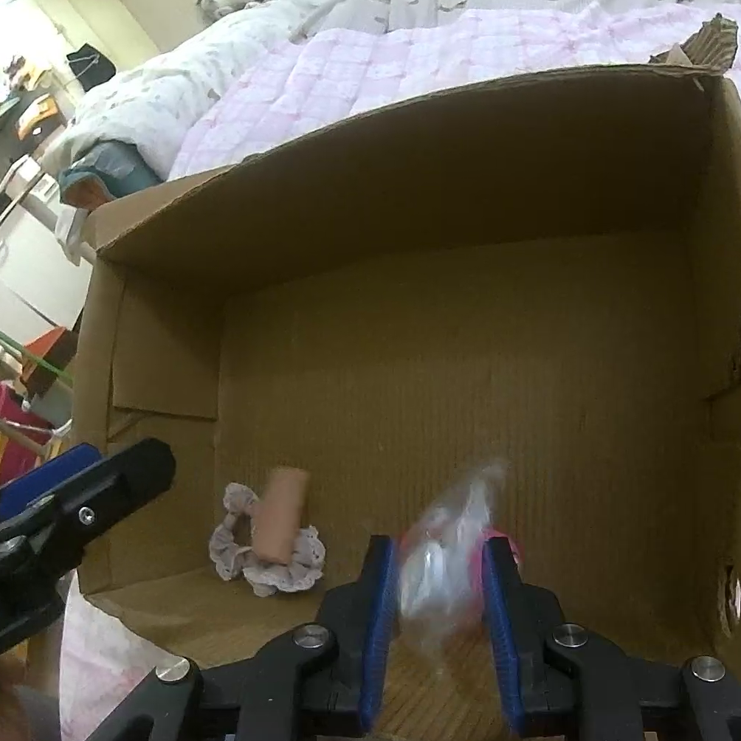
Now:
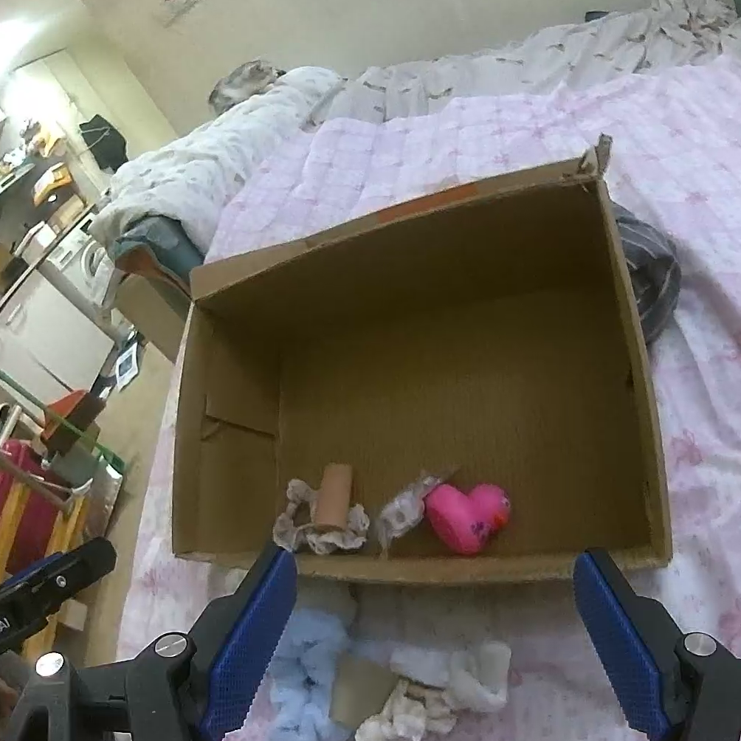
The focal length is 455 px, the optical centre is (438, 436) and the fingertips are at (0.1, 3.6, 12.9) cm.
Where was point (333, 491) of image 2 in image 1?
[278, 509]
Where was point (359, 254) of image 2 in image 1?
[332, 165]
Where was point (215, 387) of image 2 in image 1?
[128, 362]
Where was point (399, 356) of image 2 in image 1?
[381, 316]
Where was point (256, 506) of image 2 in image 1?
[187, 514]
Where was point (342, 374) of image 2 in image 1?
[301, 338]
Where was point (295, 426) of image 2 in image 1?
[240, 407]
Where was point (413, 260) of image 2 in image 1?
[408, 178]
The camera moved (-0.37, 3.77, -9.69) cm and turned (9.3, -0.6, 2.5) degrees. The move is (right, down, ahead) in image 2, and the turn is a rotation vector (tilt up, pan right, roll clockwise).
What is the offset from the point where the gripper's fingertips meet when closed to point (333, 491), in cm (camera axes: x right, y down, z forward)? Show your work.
Same point in image 1: (278, 509)
Lens distortion: small
With the camera's turn undone = (278, 509) rotated by (-9.3, 0.6, -2.5) degrees = (282, 594)
Parallax in y = 594 - 491 = 103 px
Pixels from centre = 594 - 436 = 158 px
Depth = (focal length * move down - pixels from centre * move ahead) / parallax = (455 * 3.77 - 158 * (-9.69)) / 103 = (1715.35 - (-1531.02)) / 103 = 3246.37 / 103 = 31.5 cm
Right of the camera: about -7.5 cm
Down from the camera: about 3.9 cm
From the fingertips = (right, down, depth) - fingertips = (-7.5, 3.9, 31.5) - (0.1, 3.6, 12.9) = (-7.6, 0.3, 18.6) cm
Would the fingertips close on that exact spot? no
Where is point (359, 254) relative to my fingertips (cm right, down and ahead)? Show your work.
Same point in image 1: (332, 165)
Lens distortion: too large to triangulate
Depth by eye: about 25.2 cm
Right of the camera: about -4.7 cm
Down from the camera: about -10.8 cm
From the fingertips = (right, down, depth) - fingertips = (-4.7, -10.8, 25.2) - (0.1, 3.6, 12.9) = (-4.8, -14.4, 12.3) cm
Would the fingertips close on that exact spot? no
